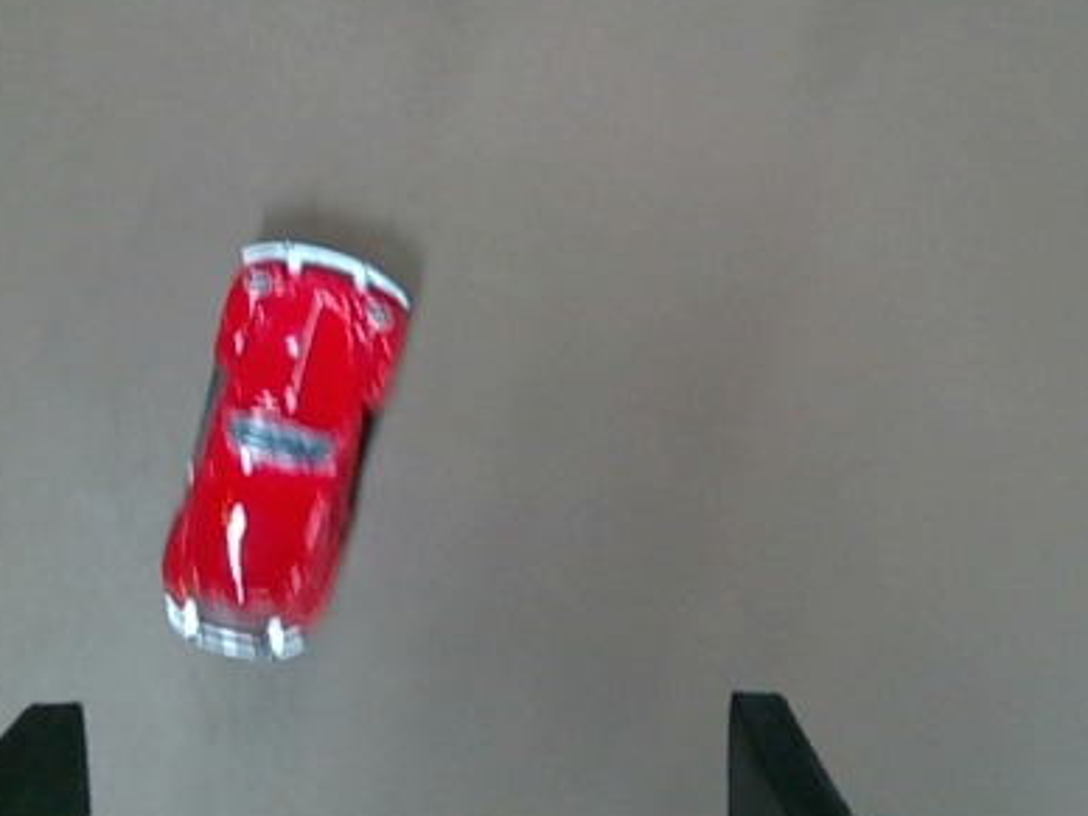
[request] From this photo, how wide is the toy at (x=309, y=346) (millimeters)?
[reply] 40
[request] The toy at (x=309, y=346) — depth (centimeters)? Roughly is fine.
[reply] 26
